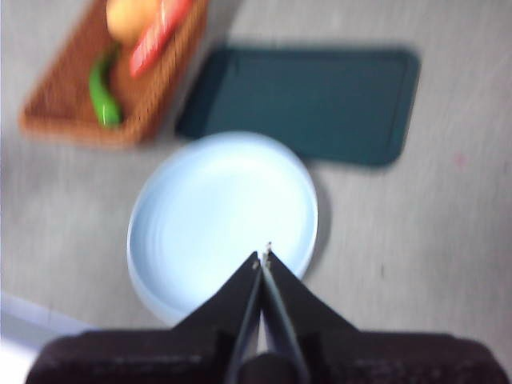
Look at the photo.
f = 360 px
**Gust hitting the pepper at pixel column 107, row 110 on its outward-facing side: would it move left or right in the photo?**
right

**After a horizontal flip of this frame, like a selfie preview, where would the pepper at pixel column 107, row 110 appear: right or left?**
right

